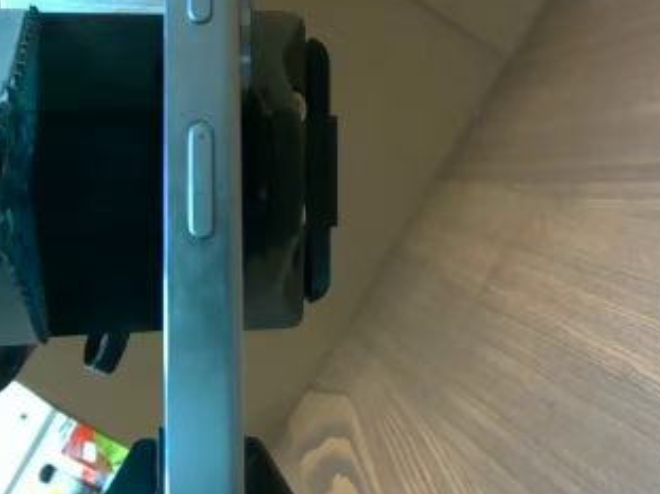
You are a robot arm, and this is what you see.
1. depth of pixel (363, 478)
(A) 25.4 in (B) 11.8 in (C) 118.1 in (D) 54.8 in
A
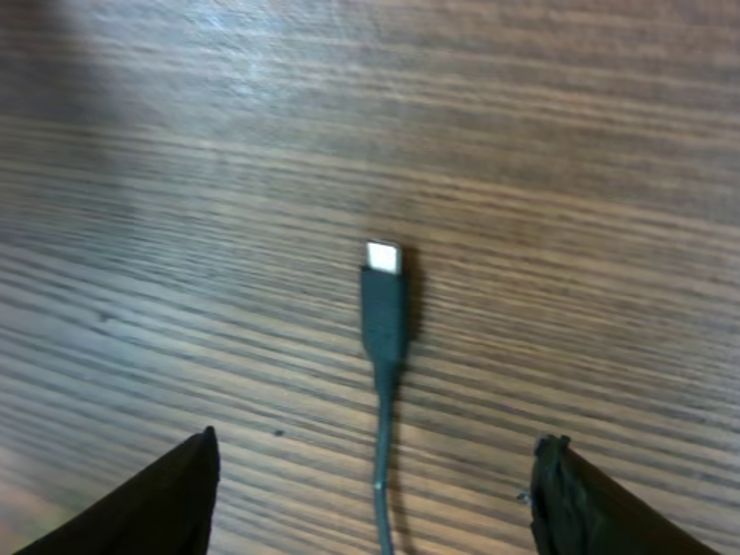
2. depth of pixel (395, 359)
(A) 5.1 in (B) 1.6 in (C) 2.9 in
A
